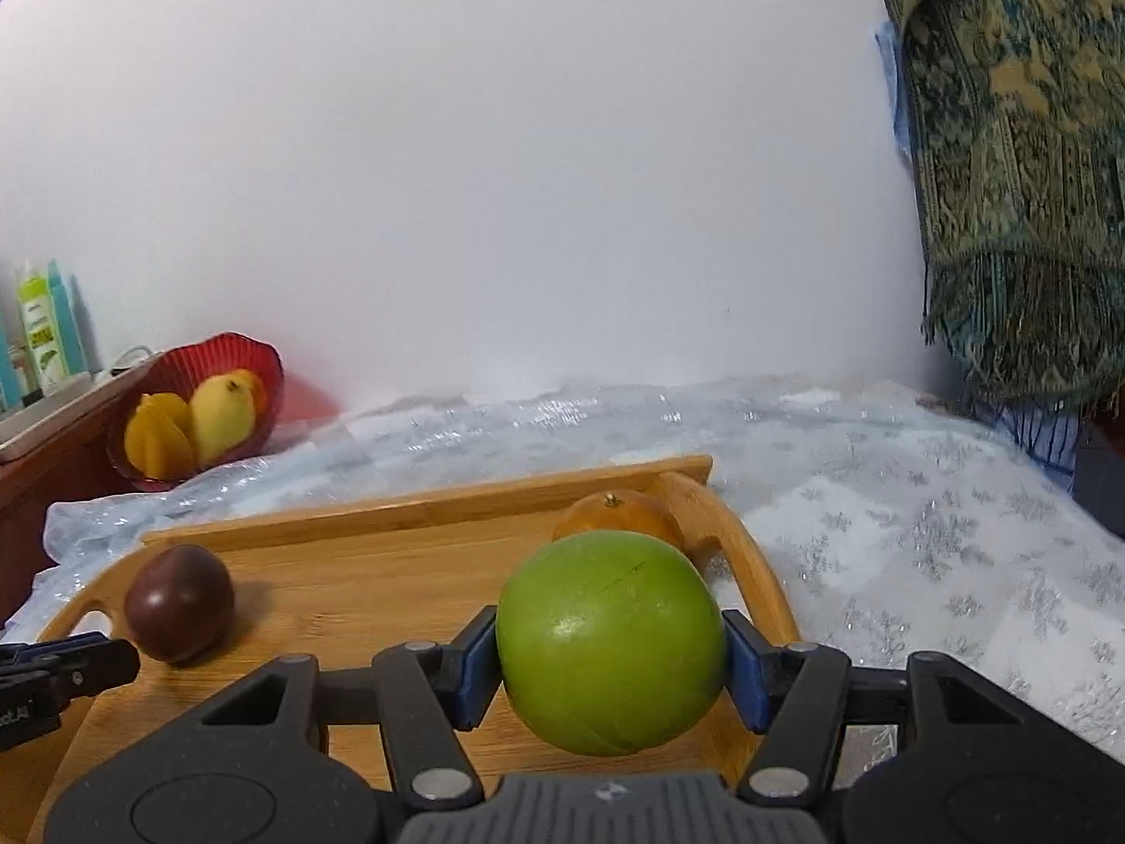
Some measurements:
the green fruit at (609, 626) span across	1.8 inches
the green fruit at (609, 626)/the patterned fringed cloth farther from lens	the patterned fringed cloth
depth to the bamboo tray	10.7 inches
